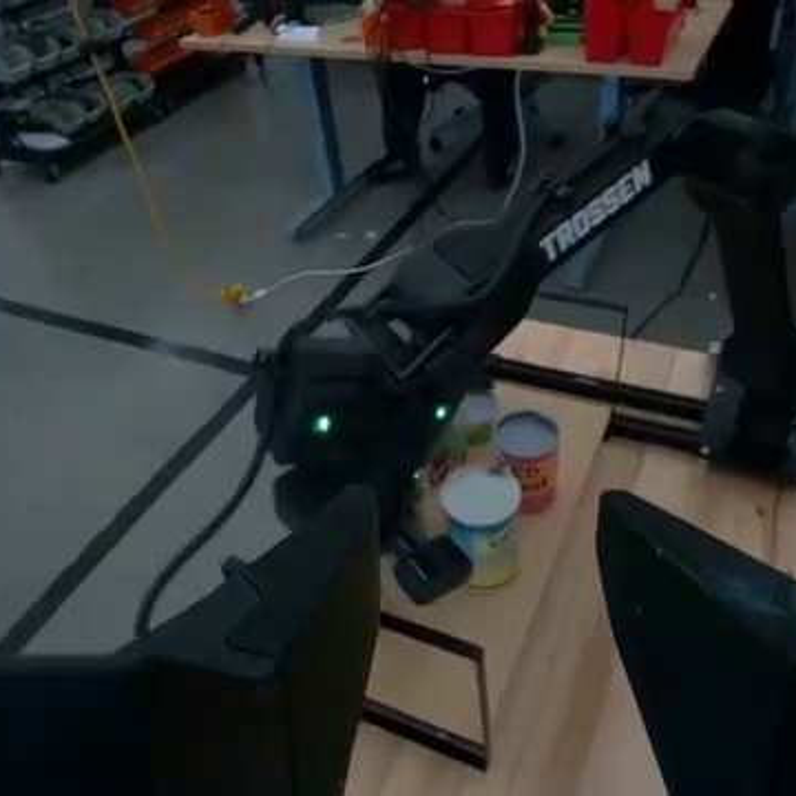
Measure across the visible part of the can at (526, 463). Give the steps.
Real size ≈ 9.9 cm
Edge pixels: (526, 412), (526, 514)
Size in pixels = 514 - 412 = 102 px
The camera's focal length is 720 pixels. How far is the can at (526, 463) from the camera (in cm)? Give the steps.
Depth = focal length * real size / size in pixels = 720 * 9.9 / 102 = 69.9 cm
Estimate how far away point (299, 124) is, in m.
3.976
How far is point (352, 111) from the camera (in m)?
3.830
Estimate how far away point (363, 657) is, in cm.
9.1
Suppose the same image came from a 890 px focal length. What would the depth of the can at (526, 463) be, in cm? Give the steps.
Depth = focal length * real size / size in pixels = 890 * 9.9 / 102 = 86.4 cm
